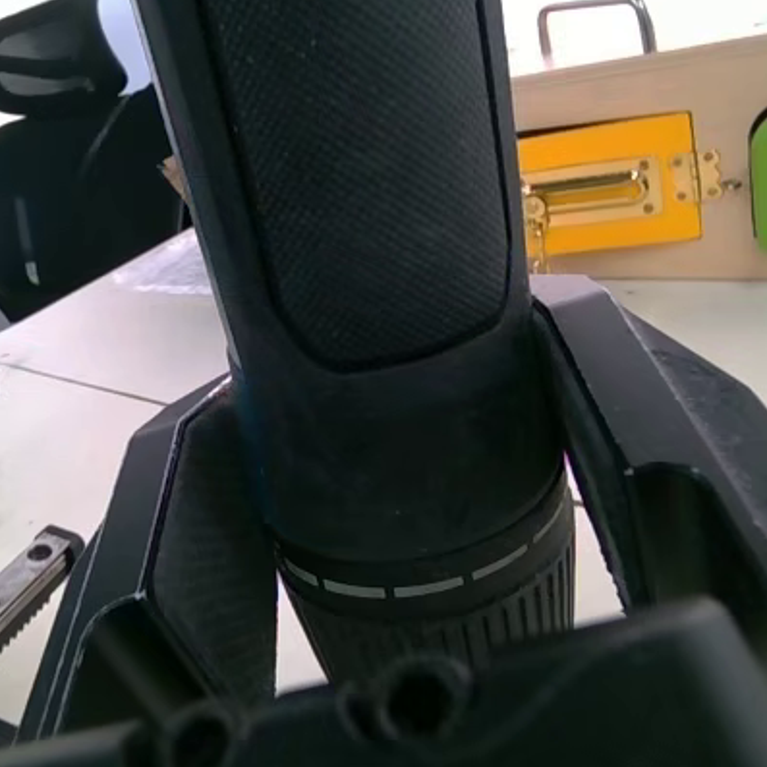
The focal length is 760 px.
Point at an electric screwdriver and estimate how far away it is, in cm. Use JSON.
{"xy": [321, 18], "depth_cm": 6.0}
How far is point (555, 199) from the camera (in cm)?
43.7
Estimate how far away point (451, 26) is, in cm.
6.3
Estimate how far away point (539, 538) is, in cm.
8.0
